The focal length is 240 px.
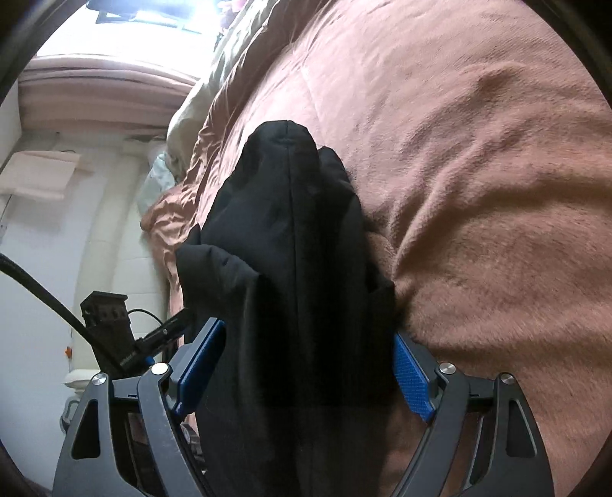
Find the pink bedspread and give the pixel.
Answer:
(477, 191)

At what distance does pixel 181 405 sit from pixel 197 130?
1.20 metres

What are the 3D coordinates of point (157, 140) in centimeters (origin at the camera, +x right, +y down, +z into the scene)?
(-107.2, -86.6, 137.1)

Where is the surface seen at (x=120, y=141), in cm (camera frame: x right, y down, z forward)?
(-139.3, -89.5, 126.4)

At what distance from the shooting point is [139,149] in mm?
1402

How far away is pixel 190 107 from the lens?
2.914 ft

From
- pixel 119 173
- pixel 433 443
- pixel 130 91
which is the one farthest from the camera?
pixel 119 173

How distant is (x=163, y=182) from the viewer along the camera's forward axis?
1144 mm

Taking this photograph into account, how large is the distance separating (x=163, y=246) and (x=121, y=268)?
37.4 cm

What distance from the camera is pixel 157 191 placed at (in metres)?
1.16

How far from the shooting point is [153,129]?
1.30 metres

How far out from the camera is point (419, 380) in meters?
0.08

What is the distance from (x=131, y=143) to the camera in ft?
4.34

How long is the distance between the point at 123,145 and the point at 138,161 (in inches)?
7.92

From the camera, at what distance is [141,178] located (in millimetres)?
1404

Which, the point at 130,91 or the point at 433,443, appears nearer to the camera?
the point at 433,443

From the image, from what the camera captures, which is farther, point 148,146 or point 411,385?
point 148,146

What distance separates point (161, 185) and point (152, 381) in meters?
1.39
